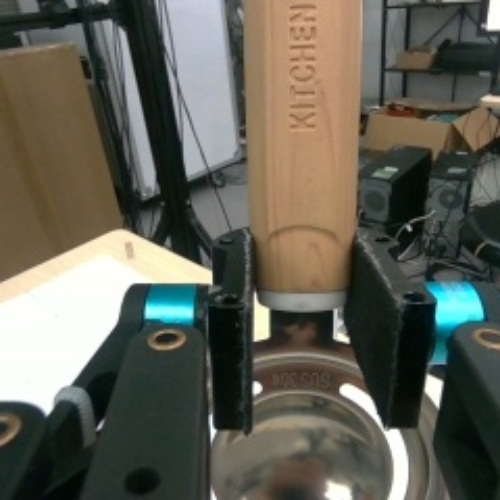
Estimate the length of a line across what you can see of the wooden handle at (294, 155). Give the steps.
Actual span ≈ 2.3 cm
Endpoints: (248, 155), (357, 155)
Span in the image = 357 - 248 = 109 px
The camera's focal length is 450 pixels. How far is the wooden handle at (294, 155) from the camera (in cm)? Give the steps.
Depth = focal length × actual span / span in the image = 450 × 2.3 / 109 = 9.5 cm
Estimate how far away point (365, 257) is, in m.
0.093
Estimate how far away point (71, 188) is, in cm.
200.4
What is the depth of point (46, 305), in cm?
65.2
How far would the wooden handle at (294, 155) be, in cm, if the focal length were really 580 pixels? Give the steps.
Depth = focal length × actual span / span in the image = 580 × 2.3 / 109 = 12.2 cm
